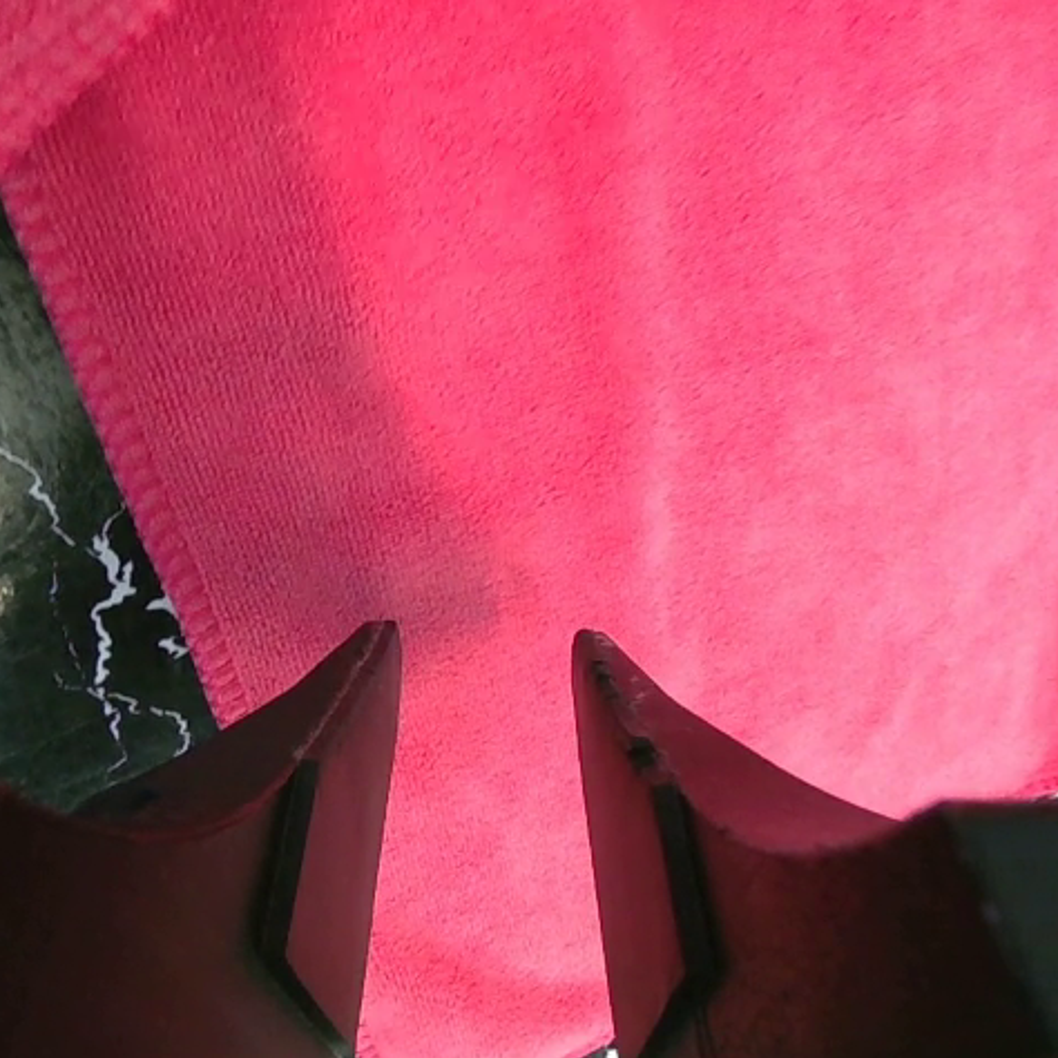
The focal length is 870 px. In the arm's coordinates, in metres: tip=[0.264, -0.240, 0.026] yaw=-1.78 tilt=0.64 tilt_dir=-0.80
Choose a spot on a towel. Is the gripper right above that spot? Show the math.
Towel: pixel (753, 340)
Going straight down, the gripper lands at: (464, 632)
Error right in the picture ≈ 0.056 m
Error up in the picture ≈ 0.050 m
Picture right, in the arm's axes = (cos(yaw), sin(yaw)) = (cos(-1.78), sin(-1.78)) = (-0.208, -0.978)
Picture up, in the arm's axes = (-sin(yaw), cos(yaw)) = (0.978, -0.208)
Move = error right × picture right + error up × picture up = 0.056 × (-0.208, -0.978) + 0.050 × (0.978, -0.208) = (0.037, -0.065) m
Goal = tip + move = (0.264, -0.240) + (0.037, -0.065) = (0.301, -0.305) m
Length of the move = √(0.037² + (-0.065)²) = 0.075 m
Lined up (within 0.02 m)? 0.075 ≥ 0.02, so no
